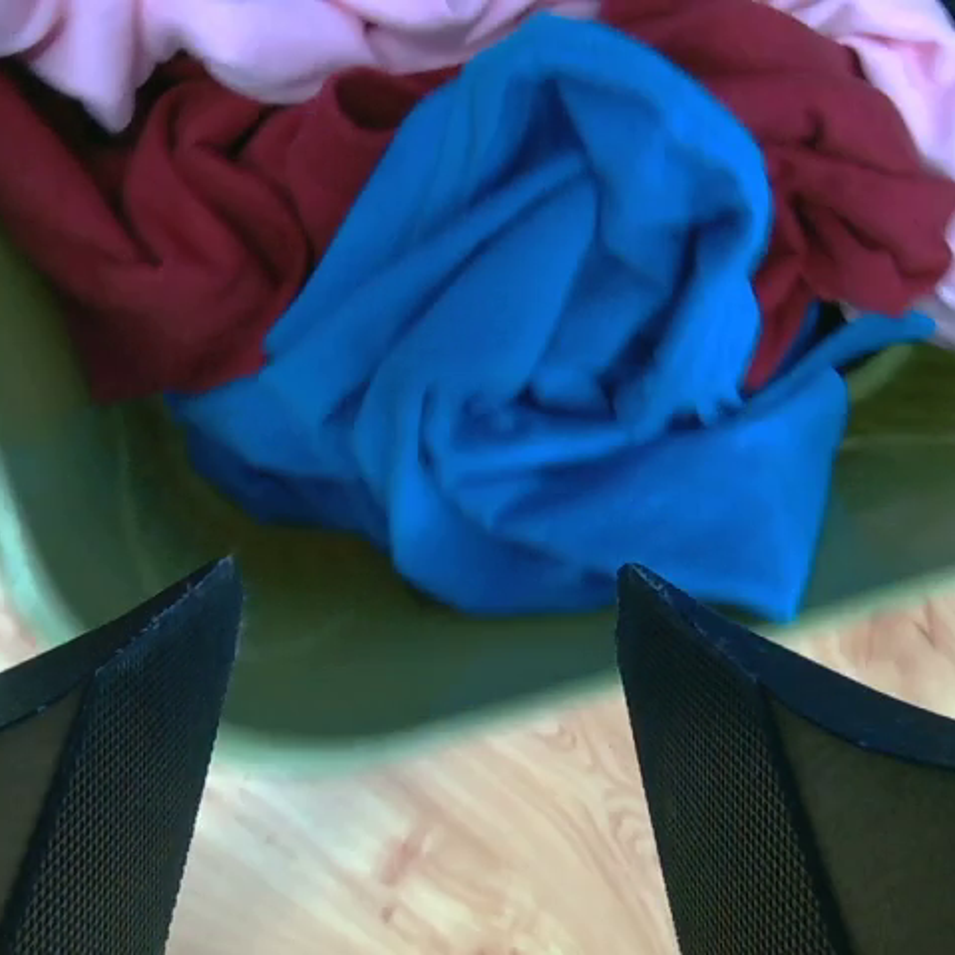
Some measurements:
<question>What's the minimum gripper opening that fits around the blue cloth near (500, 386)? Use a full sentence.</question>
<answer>The true width of the blue cloth near (500, 386) is 15.1cm.</answer>
